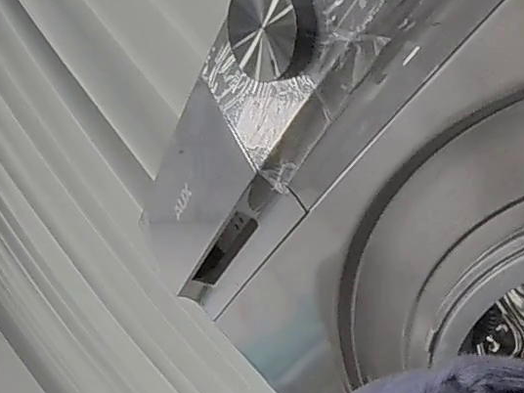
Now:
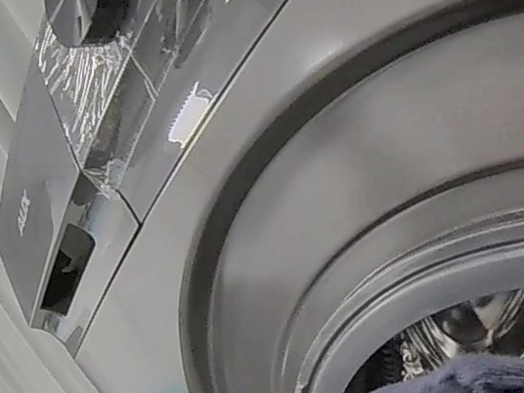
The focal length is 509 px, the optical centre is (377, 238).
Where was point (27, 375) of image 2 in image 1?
[107, 341]
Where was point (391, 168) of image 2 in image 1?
[514, 174]
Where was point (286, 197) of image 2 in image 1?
[433, 192]
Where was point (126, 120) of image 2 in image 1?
[302, 135]
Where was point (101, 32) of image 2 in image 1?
[289, 72]
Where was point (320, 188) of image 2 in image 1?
[460, 186]
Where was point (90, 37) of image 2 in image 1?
[281, 76]
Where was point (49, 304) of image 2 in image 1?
[200, 276]
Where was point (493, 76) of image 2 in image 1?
out of view
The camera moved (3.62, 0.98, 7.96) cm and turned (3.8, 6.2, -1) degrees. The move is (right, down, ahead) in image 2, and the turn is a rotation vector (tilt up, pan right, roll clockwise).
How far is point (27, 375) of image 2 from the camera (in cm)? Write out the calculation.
Match in image 1: (107, 341)
Lens distortion: too large to triangulate
Depth ≈ 182.4 cm
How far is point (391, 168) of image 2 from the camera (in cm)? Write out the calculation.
Match in image 1: (514, 174)
Lens distortion: small
With the camera's turn undone = (514, 174) rotated by (-3.8, -6.2, 1) degrees = (457, 211)
Shift in x = 457 − 391 = 66 px
Pixels from centre = 457 − 377 = 80 px
Depth = (focal length × move right − pixels from centre × move ahead) / shift = (509 × 3.62 − 80 × 7.96) / 66 = (1842.58 − 636.8) / 66 = 1205.78 / 66 = 18.3 cm
